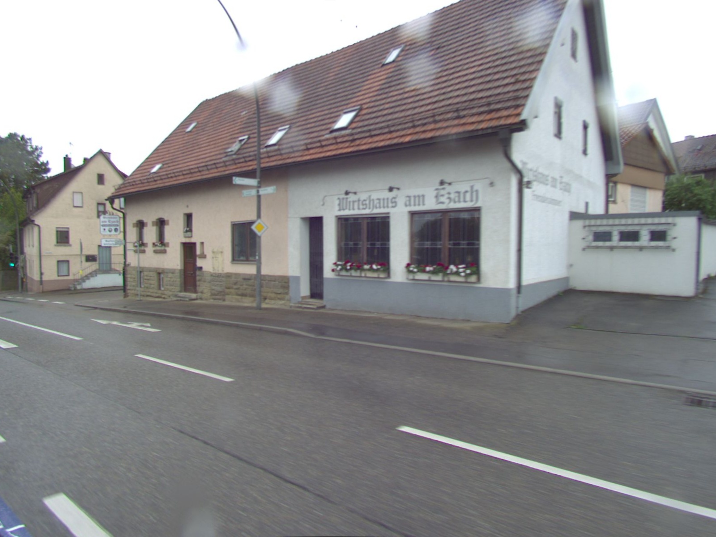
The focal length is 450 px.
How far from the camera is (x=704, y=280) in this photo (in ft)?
40.1

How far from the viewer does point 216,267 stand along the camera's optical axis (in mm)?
17714

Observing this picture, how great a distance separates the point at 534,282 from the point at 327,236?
598cm

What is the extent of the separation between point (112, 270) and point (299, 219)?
28.0 metres

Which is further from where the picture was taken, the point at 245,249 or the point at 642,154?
the point at 642,154

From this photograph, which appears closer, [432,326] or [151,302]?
[432,326]

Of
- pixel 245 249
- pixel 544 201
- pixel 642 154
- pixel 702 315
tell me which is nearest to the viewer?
pixel 702 315

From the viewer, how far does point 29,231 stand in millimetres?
36678

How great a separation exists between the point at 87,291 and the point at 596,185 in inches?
1343

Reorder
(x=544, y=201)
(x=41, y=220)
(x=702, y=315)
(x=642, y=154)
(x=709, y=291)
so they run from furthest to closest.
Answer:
(x=41, y=220) > (x=642, y=154) > (x=709, y=291) > (x=544, y=201) > (x=702, y=315)

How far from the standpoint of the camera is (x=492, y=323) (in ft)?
34.6

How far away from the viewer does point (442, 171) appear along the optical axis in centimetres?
1135

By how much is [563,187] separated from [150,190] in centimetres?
1674

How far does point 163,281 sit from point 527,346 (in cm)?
1734

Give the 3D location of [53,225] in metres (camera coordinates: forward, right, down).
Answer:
(32.95, -23.30, -3.22)

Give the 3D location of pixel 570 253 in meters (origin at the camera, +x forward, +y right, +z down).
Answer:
(14.22, 6.57, -0.45)

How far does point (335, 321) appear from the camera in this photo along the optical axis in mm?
11626

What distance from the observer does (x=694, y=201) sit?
21.9m

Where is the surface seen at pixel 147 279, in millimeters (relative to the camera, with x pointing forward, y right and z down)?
(21323, -10350, 527)

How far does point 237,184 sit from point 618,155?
47.4 feet

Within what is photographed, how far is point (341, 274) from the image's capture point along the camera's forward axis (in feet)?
43.8

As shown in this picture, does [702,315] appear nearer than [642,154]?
Yes

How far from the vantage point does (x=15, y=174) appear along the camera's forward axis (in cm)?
4840
